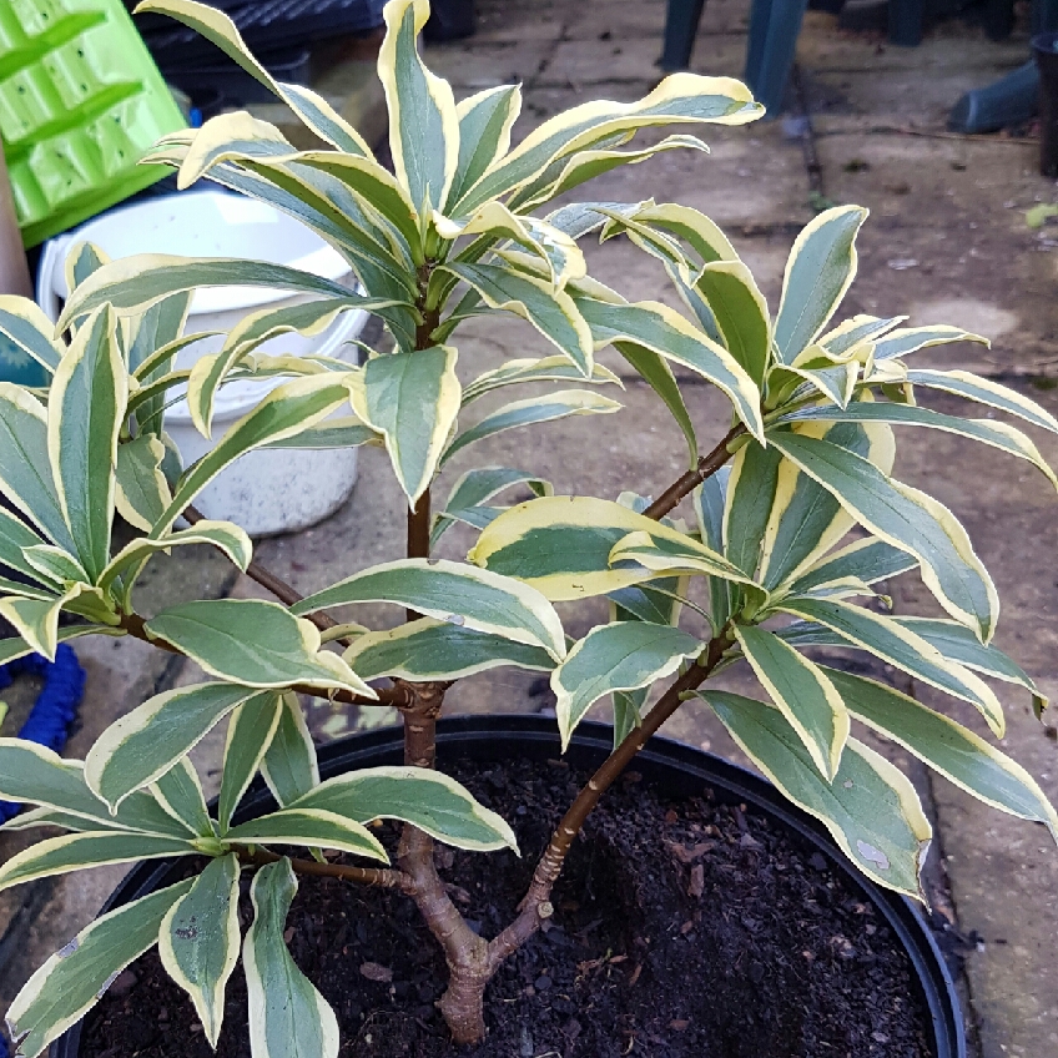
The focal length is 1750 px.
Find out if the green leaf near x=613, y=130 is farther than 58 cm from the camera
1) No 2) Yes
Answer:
1
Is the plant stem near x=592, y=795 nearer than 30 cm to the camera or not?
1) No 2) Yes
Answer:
1
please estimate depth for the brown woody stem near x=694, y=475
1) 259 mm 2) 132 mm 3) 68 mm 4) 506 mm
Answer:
4
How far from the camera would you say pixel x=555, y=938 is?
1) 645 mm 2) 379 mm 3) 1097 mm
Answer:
1
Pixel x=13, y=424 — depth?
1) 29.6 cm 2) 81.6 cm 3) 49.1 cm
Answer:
3
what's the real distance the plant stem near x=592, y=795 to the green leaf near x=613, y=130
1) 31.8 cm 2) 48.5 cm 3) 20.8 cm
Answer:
3
